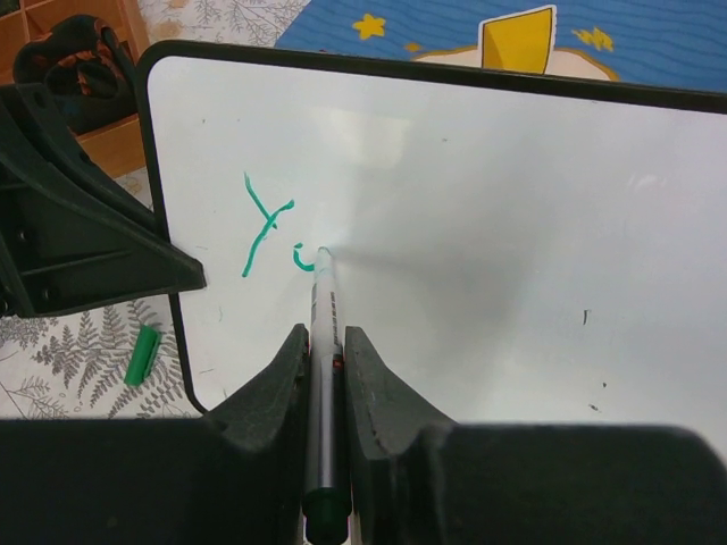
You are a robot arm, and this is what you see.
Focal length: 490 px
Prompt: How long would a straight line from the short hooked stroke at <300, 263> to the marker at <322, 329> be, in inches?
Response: Somewhere around 3.0 inches.

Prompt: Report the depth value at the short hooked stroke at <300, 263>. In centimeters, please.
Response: It's about 21.7 centimeters away.

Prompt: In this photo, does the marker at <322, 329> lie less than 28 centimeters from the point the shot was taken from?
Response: yep

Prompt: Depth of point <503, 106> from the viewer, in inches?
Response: Around 6.7 inches.

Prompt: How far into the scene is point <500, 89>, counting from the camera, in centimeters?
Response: Roughly 16.8 centimeters from the viewpoint.

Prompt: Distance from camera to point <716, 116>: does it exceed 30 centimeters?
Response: nope

